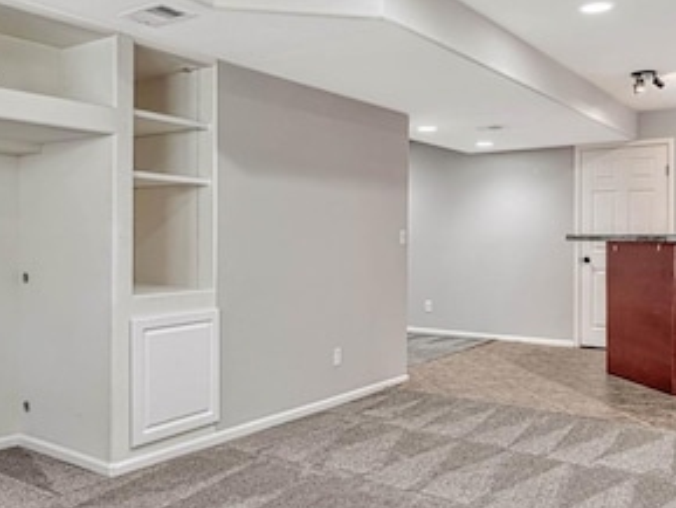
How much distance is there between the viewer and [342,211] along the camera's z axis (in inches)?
204

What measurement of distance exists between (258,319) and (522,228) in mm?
4567

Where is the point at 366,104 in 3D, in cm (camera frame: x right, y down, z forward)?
(21, -115, 537)

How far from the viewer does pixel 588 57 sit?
537 cm

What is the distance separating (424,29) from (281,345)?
7.22 feet

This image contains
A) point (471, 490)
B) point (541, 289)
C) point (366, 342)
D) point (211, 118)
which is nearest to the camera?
point (471, 490)

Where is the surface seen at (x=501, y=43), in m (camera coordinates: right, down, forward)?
(1.05, -1.36, 4.54)

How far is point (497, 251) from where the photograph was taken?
830 cm

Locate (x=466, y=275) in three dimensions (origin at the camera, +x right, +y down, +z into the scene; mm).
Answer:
(1551, 254, 8525)

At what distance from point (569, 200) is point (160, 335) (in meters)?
5.49

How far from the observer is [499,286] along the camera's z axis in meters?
8.29

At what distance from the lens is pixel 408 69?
4312 mm

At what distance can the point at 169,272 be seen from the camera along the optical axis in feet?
14.5

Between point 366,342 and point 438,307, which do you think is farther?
point 438,307

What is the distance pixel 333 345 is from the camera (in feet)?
16.7

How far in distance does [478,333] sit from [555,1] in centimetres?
501

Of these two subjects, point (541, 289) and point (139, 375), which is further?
point (541, 289)

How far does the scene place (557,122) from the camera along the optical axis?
6279 millimetres

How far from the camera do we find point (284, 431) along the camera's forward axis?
173 inches

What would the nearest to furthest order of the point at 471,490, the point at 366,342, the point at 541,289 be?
the point at 471,490 → the point at 366,342 → the point at 541,289

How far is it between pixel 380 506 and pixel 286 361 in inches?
67.1

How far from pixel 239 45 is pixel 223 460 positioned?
2.28 meters

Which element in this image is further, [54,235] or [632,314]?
[632,314]
